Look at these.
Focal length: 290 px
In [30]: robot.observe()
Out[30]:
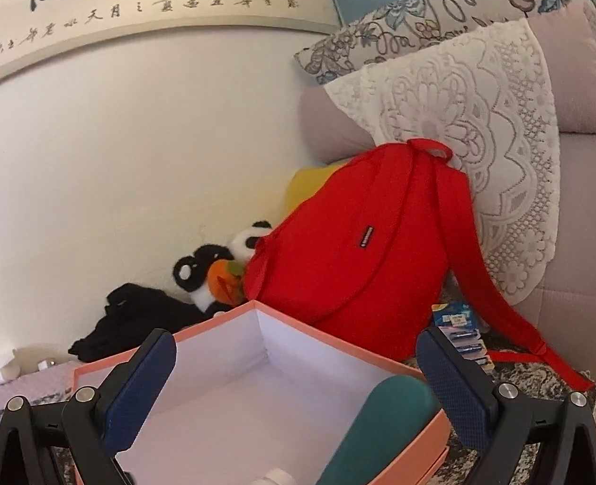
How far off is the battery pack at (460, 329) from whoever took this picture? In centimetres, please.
40.8 cm
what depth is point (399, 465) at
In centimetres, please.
15.8 cm
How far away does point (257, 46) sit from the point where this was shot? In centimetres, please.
78.4 cm
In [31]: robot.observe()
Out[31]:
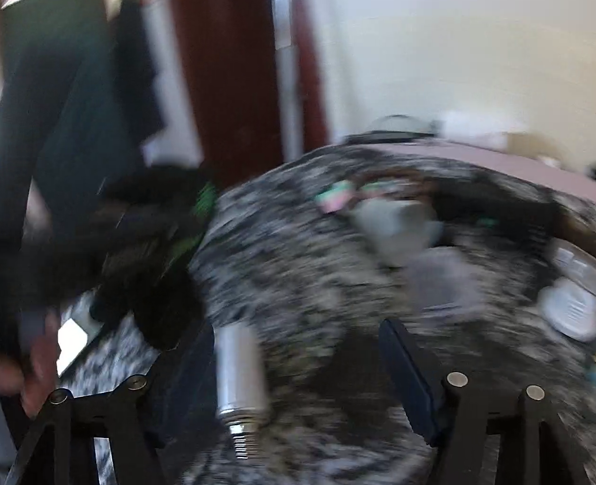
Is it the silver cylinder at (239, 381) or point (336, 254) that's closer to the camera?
The silver cylinder at (239, 381)
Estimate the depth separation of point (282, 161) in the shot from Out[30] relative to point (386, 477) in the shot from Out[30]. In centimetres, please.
71.4 cm
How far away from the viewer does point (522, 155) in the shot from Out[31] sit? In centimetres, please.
47.8 cm
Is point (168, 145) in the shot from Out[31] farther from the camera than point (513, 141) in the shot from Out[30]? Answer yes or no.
Yes
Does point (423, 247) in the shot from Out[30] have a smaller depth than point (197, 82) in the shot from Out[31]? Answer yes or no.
Yes
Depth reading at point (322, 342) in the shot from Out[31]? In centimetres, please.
20.0 cm
